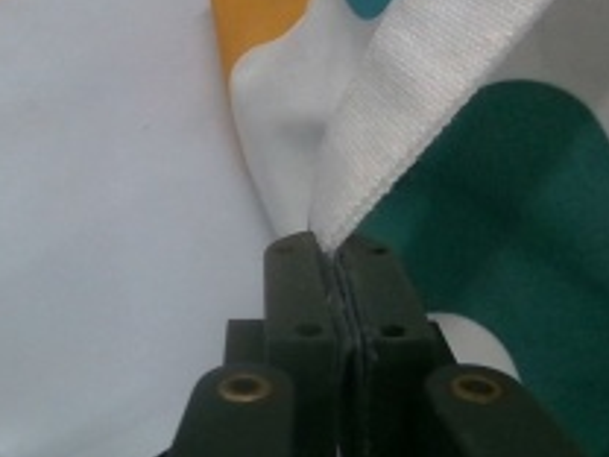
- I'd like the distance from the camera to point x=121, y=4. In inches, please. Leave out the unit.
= 10.8
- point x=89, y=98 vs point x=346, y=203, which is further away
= point x=89, y=98
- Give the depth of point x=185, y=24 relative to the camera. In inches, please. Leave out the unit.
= 10.8
